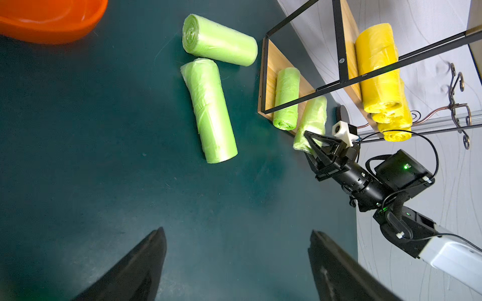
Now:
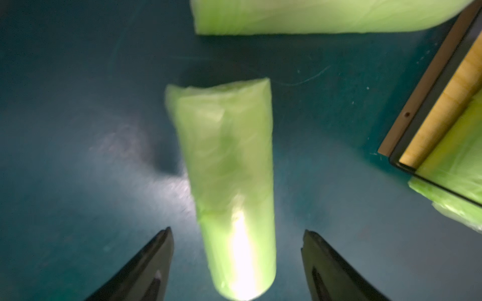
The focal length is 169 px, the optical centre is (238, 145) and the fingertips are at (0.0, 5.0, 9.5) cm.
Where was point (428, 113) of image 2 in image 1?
[265, 95]
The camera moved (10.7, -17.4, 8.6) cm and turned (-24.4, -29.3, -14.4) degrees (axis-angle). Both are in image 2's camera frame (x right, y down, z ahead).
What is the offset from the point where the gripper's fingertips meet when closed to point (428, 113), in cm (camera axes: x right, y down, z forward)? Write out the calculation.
Same point in image 1: (265, 95)
Lens distortion: small
With the camera's turn undone = (265, 95) rotated by (24.4, 29.3, 14.4) degrees = (437, -10)
Parallax in y = -10 − 113 = -123 px
Pixels from centre = -10 − 145 = -155 px
Depth = (focal length × move down − pixels from centre × move ahead) ÷ parallax = (169 × (-17.4) − (-155) × 8.6) ÷ (-123) = (-2940.6 − (-1333)) ÷ (-123) = -1607.6 ÷ (-123) = 13.1 cm
Right of the camera ≈ 14.8 cm
Down from the camera ≈ -2.3 cm
Offset = (right, down, depth) − fingertips = (14.8, -2.3, 13.1) − (0.0, 5.0, 9.5) = (14.8, -7.3, 3.6) cm
Between the fingers? no
